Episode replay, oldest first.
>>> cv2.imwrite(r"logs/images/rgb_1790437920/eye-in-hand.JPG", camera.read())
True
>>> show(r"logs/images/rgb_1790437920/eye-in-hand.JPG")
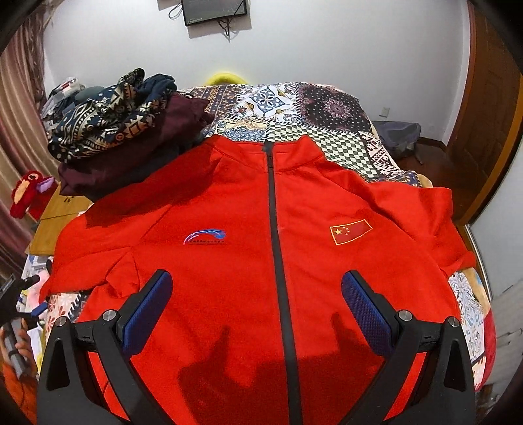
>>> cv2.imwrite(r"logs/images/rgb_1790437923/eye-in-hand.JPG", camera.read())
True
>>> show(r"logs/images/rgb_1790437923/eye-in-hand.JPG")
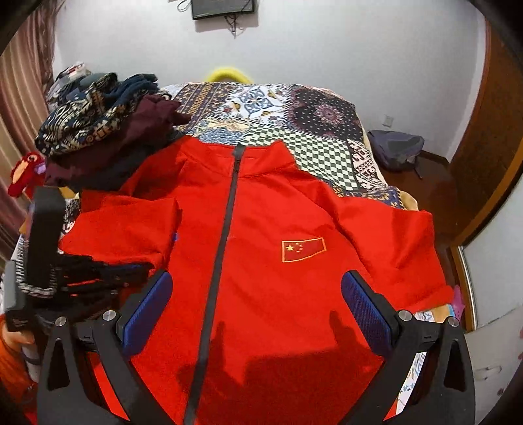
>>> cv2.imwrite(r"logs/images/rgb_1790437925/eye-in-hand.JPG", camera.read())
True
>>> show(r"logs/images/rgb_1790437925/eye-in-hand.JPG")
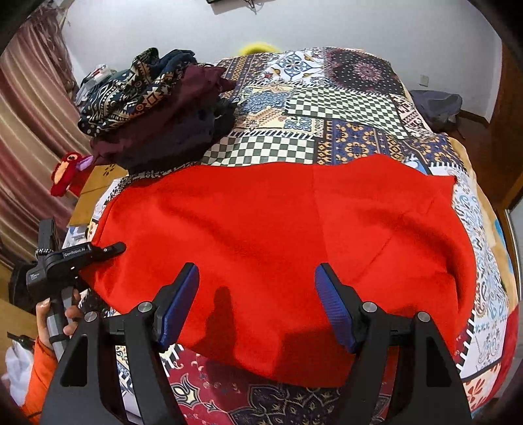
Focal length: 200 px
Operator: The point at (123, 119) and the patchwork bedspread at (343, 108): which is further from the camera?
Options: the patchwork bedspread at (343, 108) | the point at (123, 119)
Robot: the patchwork bedspread at (343, 108)
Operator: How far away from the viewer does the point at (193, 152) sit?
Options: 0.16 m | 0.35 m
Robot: 0.35 m
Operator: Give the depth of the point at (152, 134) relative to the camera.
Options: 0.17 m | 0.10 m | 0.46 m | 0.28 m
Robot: 0.28 m
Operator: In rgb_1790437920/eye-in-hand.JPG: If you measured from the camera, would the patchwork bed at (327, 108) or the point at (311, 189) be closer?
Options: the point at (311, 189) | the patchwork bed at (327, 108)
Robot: the point at (311, 189)
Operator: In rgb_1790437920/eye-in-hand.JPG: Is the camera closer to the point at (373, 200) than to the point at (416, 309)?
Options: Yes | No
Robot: No
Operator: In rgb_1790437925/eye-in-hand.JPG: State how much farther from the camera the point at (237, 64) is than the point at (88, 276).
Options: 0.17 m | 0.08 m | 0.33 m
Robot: 0.33 m
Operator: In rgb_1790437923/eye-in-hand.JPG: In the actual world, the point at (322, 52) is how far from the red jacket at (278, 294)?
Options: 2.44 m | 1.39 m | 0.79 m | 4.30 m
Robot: 1.39 m
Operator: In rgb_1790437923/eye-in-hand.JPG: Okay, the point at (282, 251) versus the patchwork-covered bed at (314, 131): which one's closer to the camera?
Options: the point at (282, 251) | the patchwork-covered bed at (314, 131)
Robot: the point at (282, 251)
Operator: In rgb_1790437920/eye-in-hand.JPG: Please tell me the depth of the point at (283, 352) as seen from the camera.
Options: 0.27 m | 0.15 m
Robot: 0.15 m
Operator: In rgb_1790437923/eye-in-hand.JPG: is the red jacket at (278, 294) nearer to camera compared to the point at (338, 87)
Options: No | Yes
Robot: Yes
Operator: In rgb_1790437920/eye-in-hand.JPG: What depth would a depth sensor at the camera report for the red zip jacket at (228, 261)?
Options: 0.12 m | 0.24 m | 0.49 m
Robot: 0.24 m
